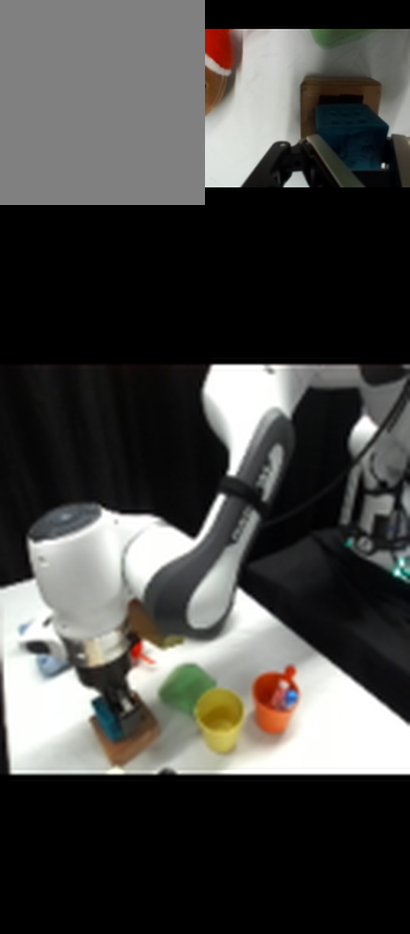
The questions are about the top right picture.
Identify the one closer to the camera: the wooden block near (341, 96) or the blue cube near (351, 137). the blue cube
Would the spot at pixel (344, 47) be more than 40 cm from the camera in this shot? no
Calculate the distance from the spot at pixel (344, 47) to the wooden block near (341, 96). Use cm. approximately 6.5 cm
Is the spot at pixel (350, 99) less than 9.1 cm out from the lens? no
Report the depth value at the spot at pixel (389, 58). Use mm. approximately 186 mm
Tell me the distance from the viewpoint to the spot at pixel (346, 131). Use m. approximately 0.116 m
